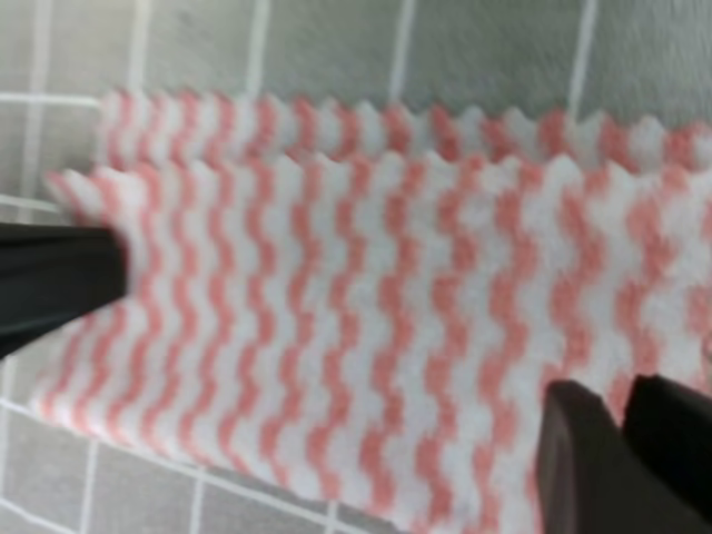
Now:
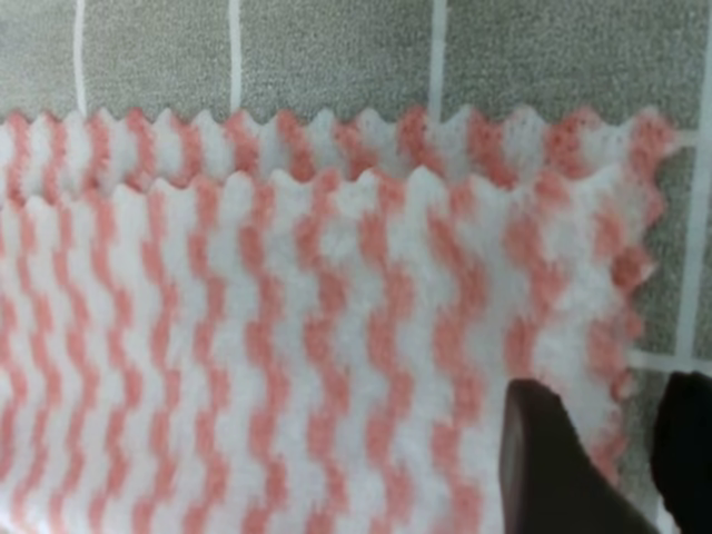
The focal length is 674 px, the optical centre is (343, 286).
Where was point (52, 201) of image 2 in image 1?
[214, 166]
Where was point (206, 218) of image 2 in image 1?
[357, 187]
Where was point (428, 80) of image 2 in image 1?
[569, 90]
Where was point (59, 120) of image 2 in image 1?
[228, 100]
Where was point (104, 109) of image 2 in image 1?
[271, 94]
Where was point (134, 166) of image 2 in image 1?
[294, 141]
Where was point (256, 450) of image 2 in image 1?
[380, 383]
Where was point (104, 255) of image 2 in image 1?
[255, 213]
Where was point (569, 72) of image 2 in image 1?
[687, 93]
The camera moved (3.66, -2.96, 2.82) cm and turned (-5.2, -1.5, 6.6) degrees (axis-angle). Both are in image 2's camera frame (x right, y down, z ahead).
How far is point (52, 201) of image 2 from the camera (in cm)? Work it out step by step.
Match in image 1: (214, 166)
Lens distortion: small
With the camera's turn undone = (214, 166) rotated by (5.2, 1.5, -6.6) degrees = (213, 118)
Parallax in x = 213 − 52 = 161 px
Pixels from centre = 213 − 343 = -130 px
Depth = (focal length × move right − pixels from centre × move ahead) ÷ parallax = (674 × 3.66 − (-130) × 2.82) ÷ 161 = (2466.84 − (-366.6)) ÷ 161 = 2833.44 ÷ 161 = 17.6 cm
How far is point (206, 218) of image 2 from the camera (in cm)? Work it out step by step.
Match in image 1: (357, 187)
Lens distortion: small
With the camera's turn undone = (357, 187) rotated by (5.2, 1.5, -6.6) degrees = (360, 122)
Parallax in x = 360 − 206 = 154 px
Pixels from centre = 360 − 343 = 17 px
Depth = (focal length × move right − pixels from centre × move ahead) ÷ parallax = (674 × 3.66 − 17 × 2.82) ÷ 154 = (2466.84 − 47.94) ÷ 154 = 2418.9 ÷ 154 = 15.7 cm
